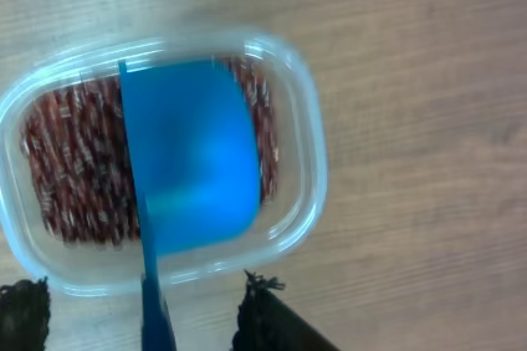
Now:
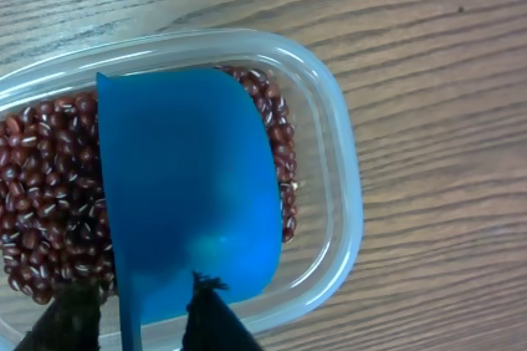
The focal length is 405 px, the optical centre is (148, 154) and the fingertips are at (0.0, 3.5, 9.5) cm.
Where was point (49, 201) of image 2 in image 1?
[78, 162]
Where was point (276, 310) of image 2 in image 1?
[257, 251]
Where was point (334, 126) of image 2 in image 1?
[307, 111]
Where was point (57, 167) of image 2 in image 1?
[86, 135]
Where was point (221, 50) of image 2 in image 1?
[217, 45]
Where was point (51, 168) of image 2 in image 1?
[81, 136]
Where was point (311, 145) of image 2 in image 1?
[289, 125]
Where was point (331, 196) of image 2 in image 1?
[304, 168]
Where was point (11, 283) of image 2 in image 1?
[47, 227]
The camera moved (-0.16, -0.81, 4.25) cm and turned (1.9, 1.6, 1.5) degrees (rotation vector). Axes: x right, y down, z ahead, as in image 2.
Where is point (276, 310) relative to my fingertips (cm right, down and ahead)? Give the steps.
Match in image 1: (257, 251)
Lens distortion: small
With the camera's turn undone = (257, 251) rotated by (-1.9, -1.6, -1.5) degrees = (248, 262)
Shift in y = 262 - 310 = -48 px
Pixels from centre = 262 - 154 = 108 px
Depth = (focal length · move down - pixels from centre · move ahead) / shift = (405 · (-0.81) - 108 · 4.25) / (-48) = (-328.05 - 459) / (-48) = -787.05 / (-48) = 16.4 cm
Right of the camera = (x - centre x) · depth / focal length = (276 - 148) · 16.4 / 405 = 5.2 cm
Down from the camera = (y - centre y) · depth / focal length = (310 - 154) · 16.4 / 405 = 6.3 cm
From the fingertips = (right, down, depth) - fingertips = (5.2, 6.3, 16.4) - (0.0, 3.5, 9.5) = (5.2, 2.8, 6.9) cm
Would the fingertips close on that exact spot? no
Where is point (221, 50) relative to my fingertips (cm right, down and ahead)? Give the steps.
Match in image 1: (217, 45)
Lens distortion: small
With the camera's turn undone = (217, 45) rotated by (-1.9, -1.6, -1.5) degrees = (202, 58)
Shift in x = 202 - 221 = -19 px
Pixels from centre = 202 - 148 = 54 px
Depth = (focal length · move right - pixels from centre · move ahead) / shift = (405 · (-0.16) - 54 · 4.25) / (-19) = (-64.8 - 229.5) / (-19) = -294.3 / (-19) = 15.5 cm
Right of the camera = (x - centre x) · depth / focal length = (221 - 148) · 15.5 / 405 = 2.8 cm
Down from the camera = (y - centre y) · depth / focal length = (50 - 154) · 15.5 / 405 = -4.0 cm
From the fingertips = (right, down, depth) - fingertips = (2.8, -4.0, 15.5) - (0.0, 3.5, 9.5) = (2.8, -7.5, 6.0) cm
Would the fingertips close on that exact spot? no
